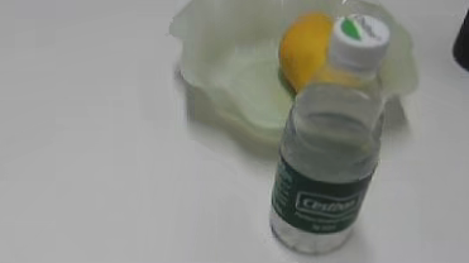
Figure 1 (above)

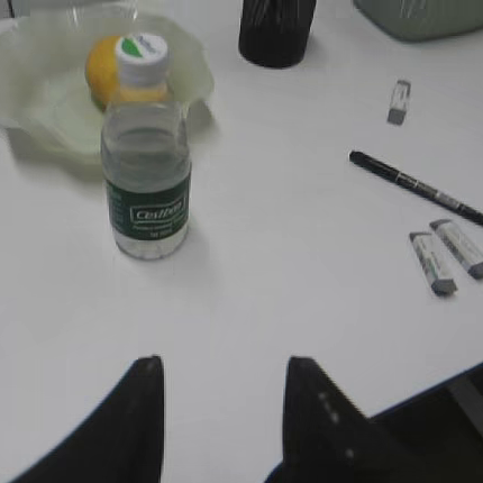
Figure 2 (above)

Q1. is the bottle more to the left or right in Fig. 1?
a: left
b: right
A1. b

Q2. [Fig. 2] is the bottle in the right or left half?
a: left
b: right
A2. a

